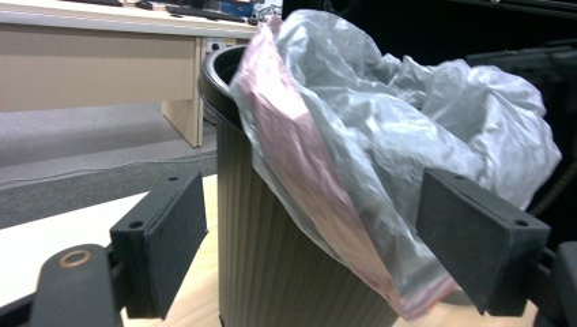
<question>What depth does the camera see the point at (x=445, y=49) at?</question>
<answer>It's roughly 112.7 centimeters from the lens.</answer>
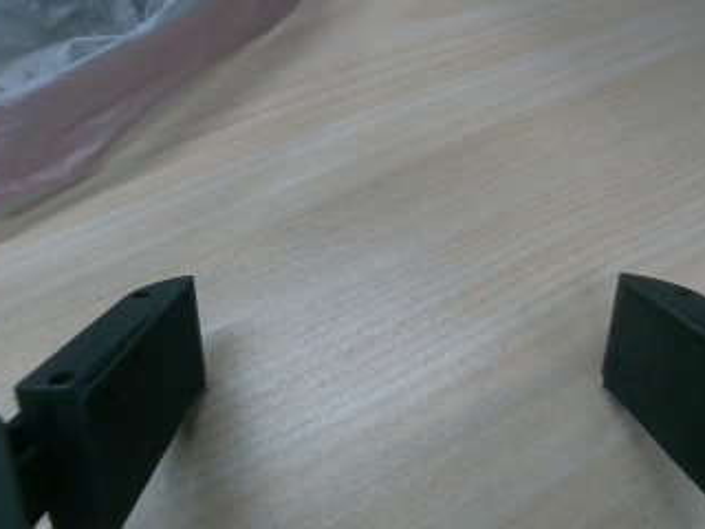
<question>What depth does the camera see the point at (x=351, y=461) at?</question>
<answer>It's roughly 9.5 centimeters from the lens.</answer>
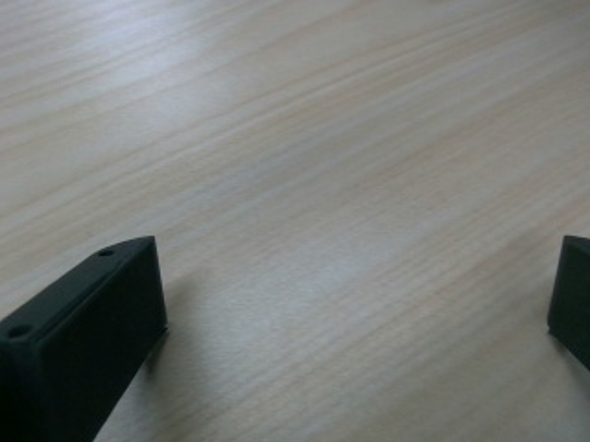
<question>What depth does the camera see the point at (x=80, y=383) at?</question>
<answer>It's roughly 6.4 centimeters from the lens.</answer>
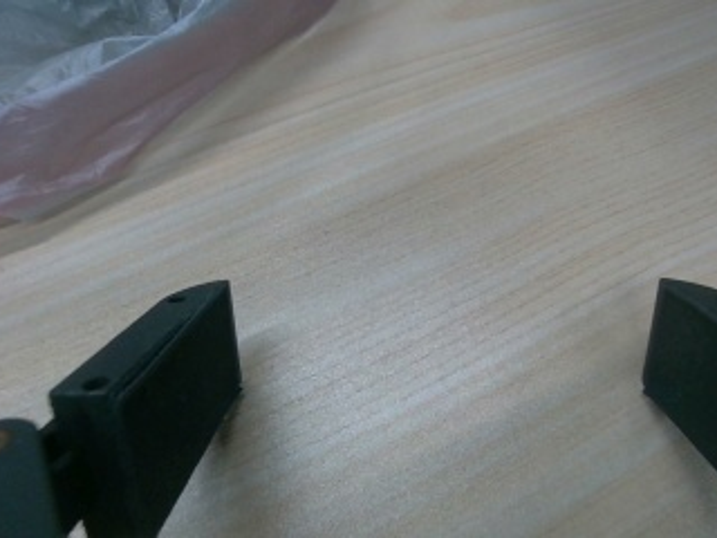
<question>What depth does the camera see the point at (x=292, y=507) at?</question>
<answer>It's roughly 9.3 centimeters from the lens.</answer>
